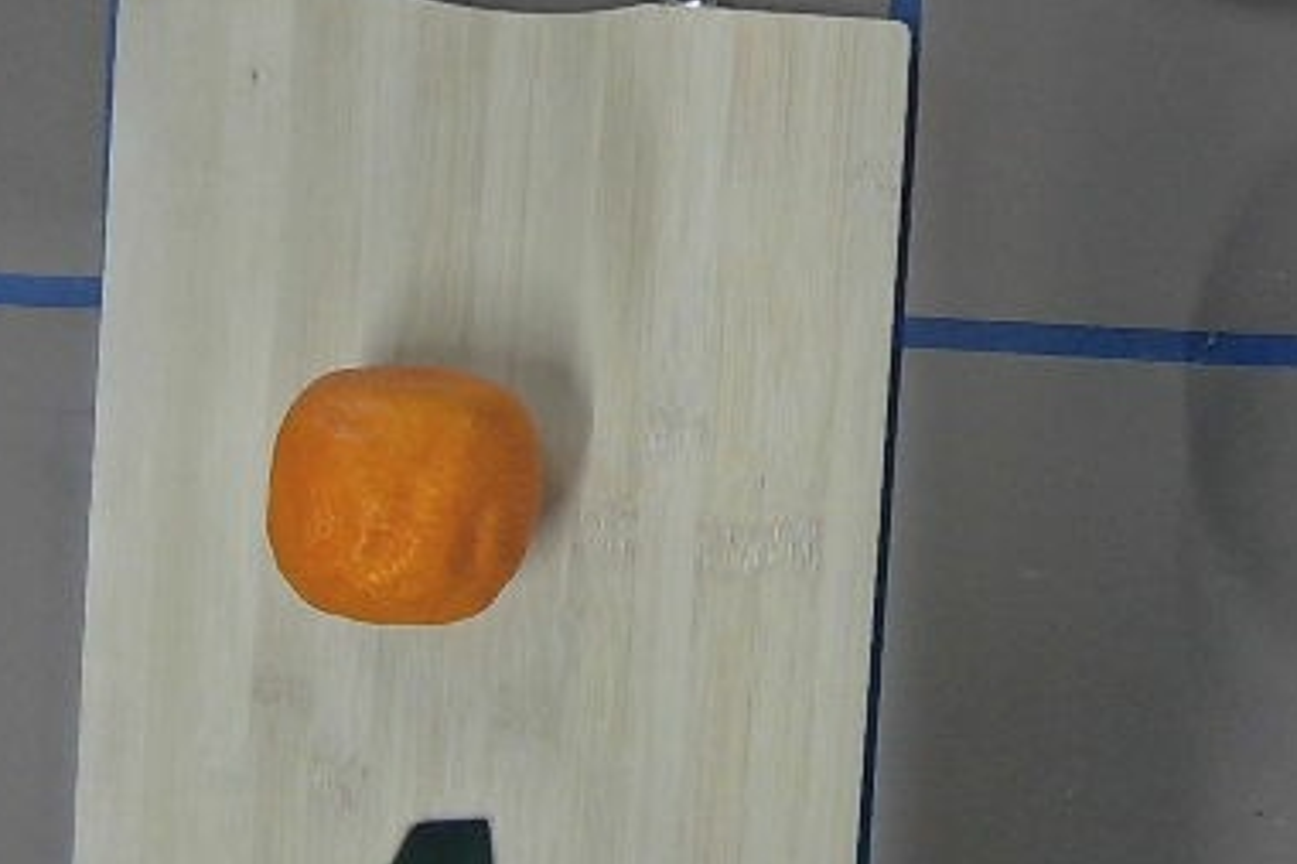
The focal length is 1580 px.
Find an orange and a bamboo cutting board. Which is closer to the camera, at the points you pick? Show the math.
Orange: pixel (404, 493), depth ≈ 42.0 cm
Bamboo cutting board: pixel (626, 213), depth ≈ 48.8 cm
Comparison: 42.0 < 48.8
Answer: orange
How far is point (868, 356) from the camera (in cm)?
48.9
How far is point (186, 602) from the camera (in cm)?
49.3
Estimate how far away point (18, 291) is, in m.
0.498
